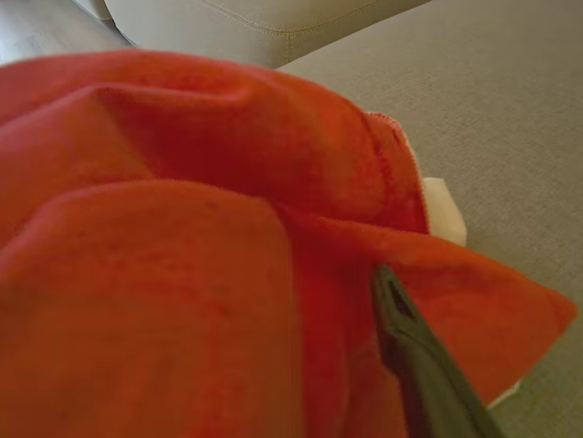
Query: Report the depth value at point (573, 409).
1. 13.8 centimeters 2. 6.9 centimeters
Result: 1
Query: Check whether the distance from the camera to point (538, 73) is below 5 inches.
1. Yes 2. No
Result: 2
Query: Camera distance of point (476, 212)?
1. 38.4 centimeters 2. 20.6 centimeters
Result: 2
